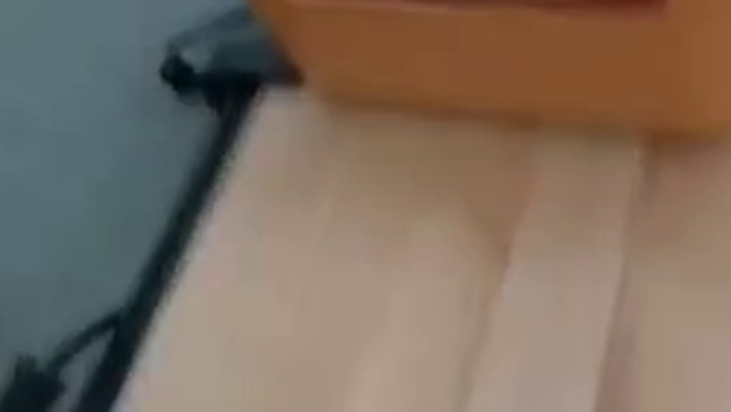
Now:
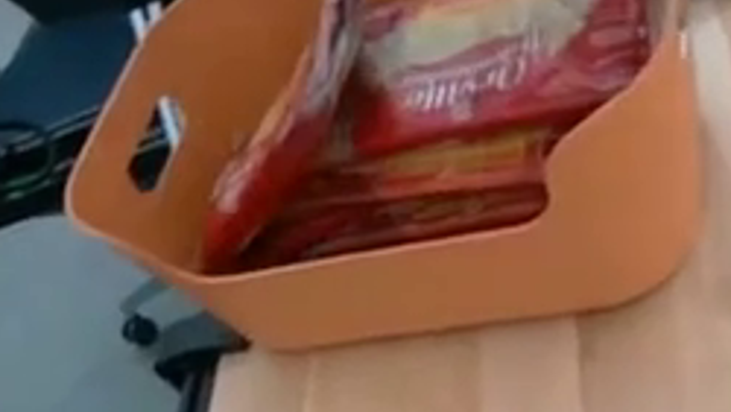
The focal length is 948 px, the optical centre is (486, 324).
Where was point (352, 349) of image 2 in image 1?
[406, 112]
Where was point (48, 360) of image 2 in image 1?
[79, 80]
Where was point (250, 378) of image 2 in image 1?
[295, 118]
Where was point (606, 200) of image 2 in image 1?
[728, 11]
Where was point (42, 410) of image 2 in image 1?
[62, 127]
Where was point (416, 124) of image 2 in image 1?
out of view
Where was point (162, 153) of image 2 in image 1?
out of view
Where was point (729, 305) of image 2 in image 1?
out of view
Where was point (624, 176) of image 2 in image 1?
out of view
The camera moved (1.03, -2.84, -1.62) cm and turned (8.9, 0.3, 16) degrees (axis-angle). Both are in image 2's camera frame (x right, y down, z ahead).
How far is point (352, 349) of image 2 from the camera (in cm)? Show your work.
In image 1: (406, 112)
Lens distortion: small
Corrected for the turn = (406, 112) rotated by (-8.9, -0.3, -16) degrees = (369, 291)
Shift in y = 291 − 349 = -58 px
Pixels from centre = 291 − 324 = -33 px
Depth = (focal length × move down − pixels from centre × move ahead) ÷ shift = (948 × (-2.84) − (-33) × (-1.62)) ÷ (-58) = (-2692.32 − 53.46) ÷ (-58) = -2745.78 ÷ (-58) = 47.3 cm
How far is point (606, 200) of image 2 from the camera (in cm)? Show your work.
In image 1: (728, 11)
Lens distortion: small
Corrected for the turn = (728, 11) rotated by (-8.9, -0.3, -16) degrees = (641, 115)
Shift in y = 115 − 200 = -85 px
Pixels from centre = 115 − 324 = -209 px
Depth = (focal length × move down − pixels from centre × move ahead) ÷ shift = (948 × (-2.84) − (-209) × (-1.62)) ÷ (-85) = (-2692.32 − 338.58) ÷ (-85) = -3030.9 ÷ (-85) = 35.7 cm
